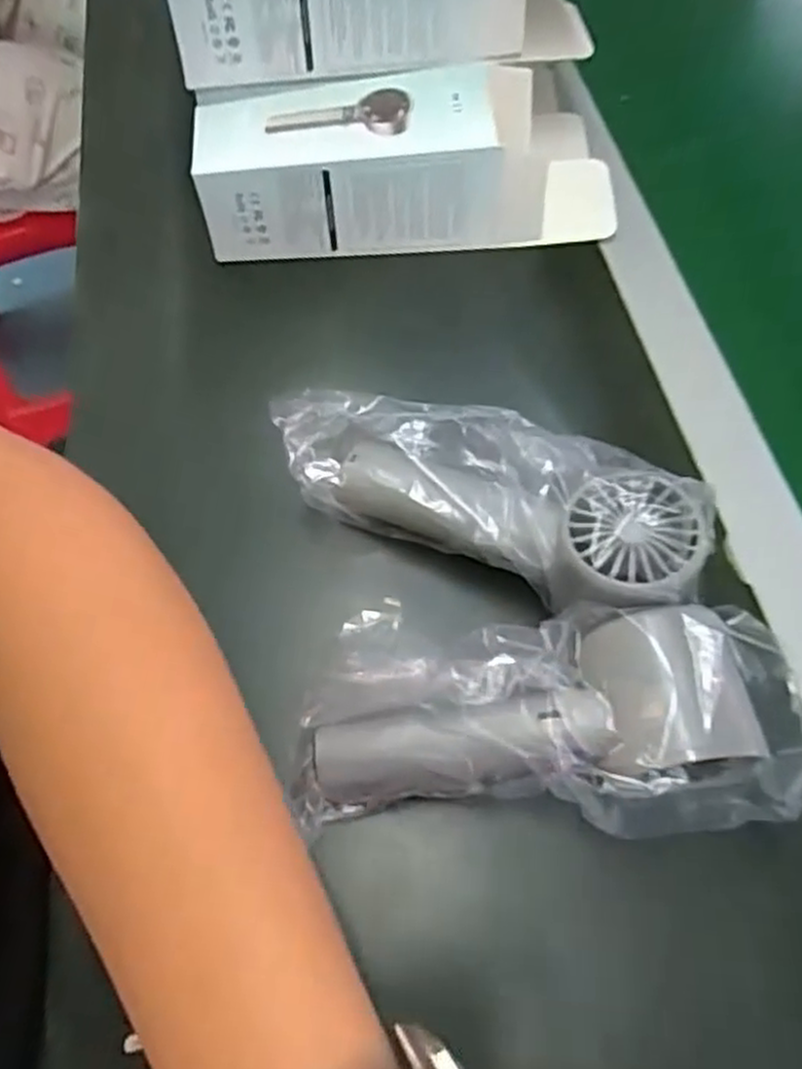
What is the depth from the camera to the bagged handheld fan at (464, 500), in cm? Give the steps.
Opposite edges: (270, 416), (703, 568)
True span across the line of sight ≈ 19.5 cm
Span in pixels = √((703 − 270)² + (568 − 416)²) = 459 px
Focal length ≈ 770 px
Depth = focal length × true span / span in pixels = 770 × 19.5 / 459 = 32.7 cm
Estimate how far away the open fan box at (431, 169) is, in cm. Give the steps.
Opposite edges: (195, 189), (602, 161)
True span across the line of sight ≈ 23.2 cm
Span in pixels = √((602 − 195)² + (189 − 161)²) = 408 px
Depth = focal length × true span / span in pixels = 770 × 23.2 / 408 = 43.8 cm
